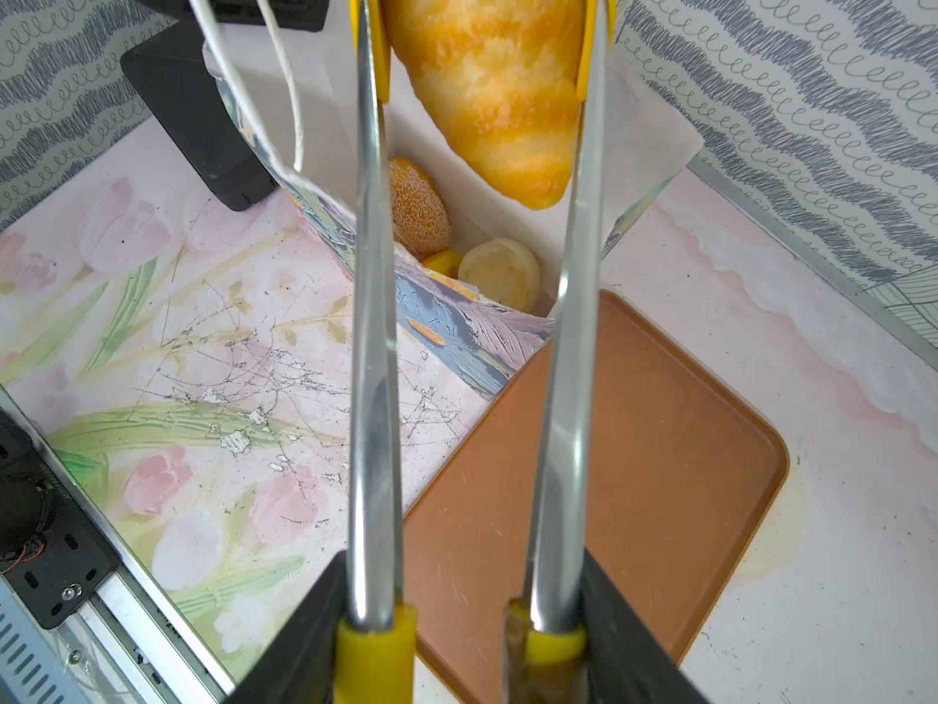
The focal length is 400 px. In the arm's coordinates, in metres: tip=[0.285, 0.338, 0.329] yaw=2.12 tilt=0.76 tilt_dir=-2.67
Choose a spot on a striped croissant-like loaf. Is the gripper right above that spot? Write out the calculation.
Striped croissant-like loaf: pixel (486, 54)
Where the gripper would land: (434, 494)
Gap right in the image ≈ 0.004 m
Gap up in the image ≈ 0.116 m
Image right, in the arm's axes = (cos(yaw), sin(yaw)) = (cos(2.12), sin(2.12)) = (-0.522, 0.853)
Image up, in the arm's axes = (-sin(yaw), cos(yaw)) = (-0.853, -0.522)
Move = gap right * image right + gap up * image up = 0.004 * (-0.522, 0.853) + 0.116 * (-0.853, -0.522) = (-0.101, -0.057) m
Goal = tip + move = (0.285, 0.338) + (-0.101, -0.057) = (0.184, 0.281) m
Length of the move = sqrt((-0.101)^2 + (-0.057)^2) = 0.116 m
Lined up (within 0.02 m)? 0.116 >= 0.02, so no
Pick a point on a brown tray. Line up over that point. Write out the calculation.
Brown tray: pixel (690, 467)
Where the gripper would land: (434, 494)
Gap right in the image ≈ 0.261 m
Gap up in the image ≈ 0.026 m
Image right, in the arm's axes = (cos(yaw), sin(yaw)) = (cos(2.12), sin(2.12)) = (-0.522, 0.853)
Image up, in the arm's axes = (-sin(yaw), cos(yaw)) = (-0.853, -0.522)
Move = gap right * image right + gap up * image up = 0.261 * (-0.522, 0.853) + 0.026 * (-0.853, -0.522) = (-0.158, 0.209) m
Goal = tip + move = (0.285, 0.338) + (-0.158, 0.209) = (0.127, 0.547) m
Length of the move = sqrt((-0.158)^2 + 0.209^2) = 0.262 m
Lined up already (within 0.02 m)? 0.262 >= 0.02, so no
